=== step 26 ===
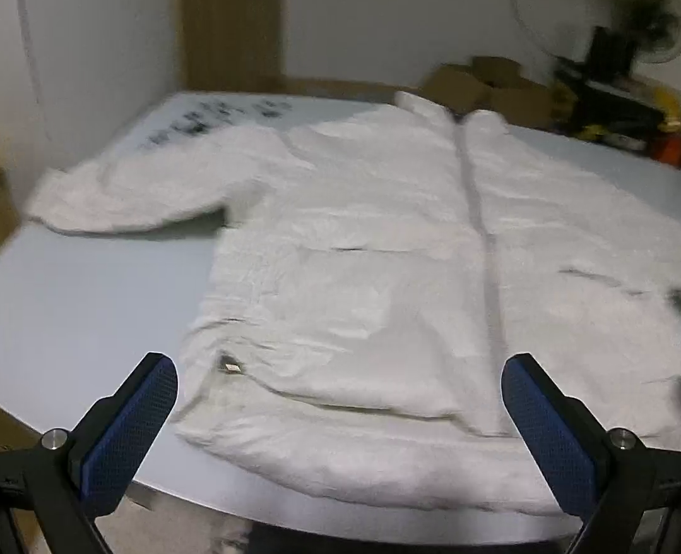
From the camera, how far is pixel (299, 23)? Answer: 171.1 cm
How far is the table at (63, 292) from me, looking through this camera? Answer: 39.2 cm
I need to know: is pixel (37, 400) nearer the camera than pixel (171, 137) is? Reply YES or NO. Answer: YES
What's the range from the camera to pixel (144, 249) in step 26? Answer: 45.2 cm
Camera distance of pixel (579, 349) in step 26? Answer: 33.6 cm
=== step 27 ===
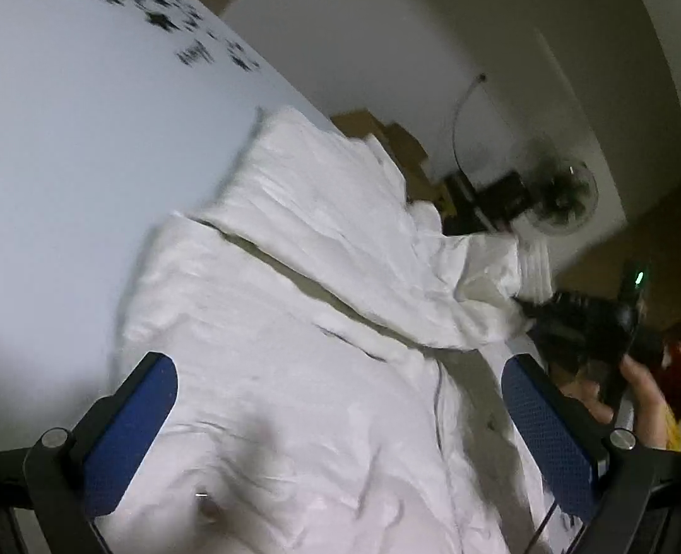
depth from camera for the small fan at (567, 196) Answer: 180.0 cm
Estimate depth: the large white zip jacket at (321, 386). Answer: 25.4 cm
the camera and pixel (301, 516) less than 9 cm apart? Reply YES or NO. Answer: NO
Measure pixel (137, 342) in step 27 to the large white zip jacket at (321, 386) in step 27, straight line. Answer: 12.3 cm
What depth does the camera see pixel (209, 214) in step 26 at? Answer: 50.6 cm
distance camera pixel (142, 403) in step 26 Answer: 8.8 cm
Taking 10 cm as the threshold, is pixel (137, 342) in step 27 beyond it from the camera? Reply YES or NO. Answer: YES
